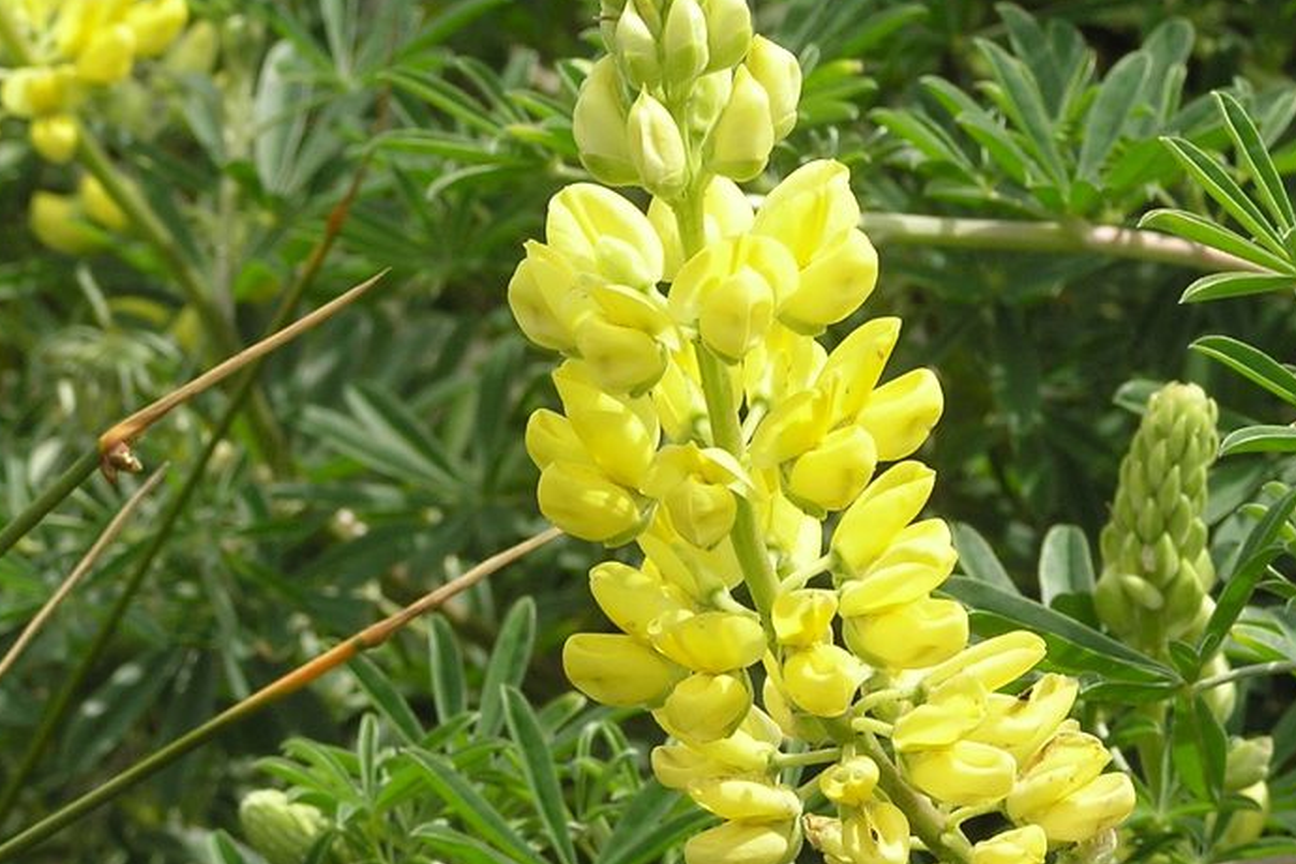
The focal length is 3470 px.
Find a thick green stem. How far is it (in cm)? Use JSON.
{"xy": [1047, 237], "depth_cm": 80.8}
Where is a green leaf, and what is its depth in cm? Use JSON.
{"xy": [1064, 636], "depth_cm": 70.9}
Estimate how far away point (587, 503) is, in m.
0.612
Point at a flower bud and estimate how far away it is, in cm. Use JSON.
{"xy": [993, 662], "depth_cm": 62.9}
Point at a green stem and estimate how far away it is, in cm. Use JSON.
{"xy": [726, 430], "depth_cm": 61.8}
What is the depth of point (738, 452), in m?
0.619
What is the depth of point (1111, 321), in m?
0.960
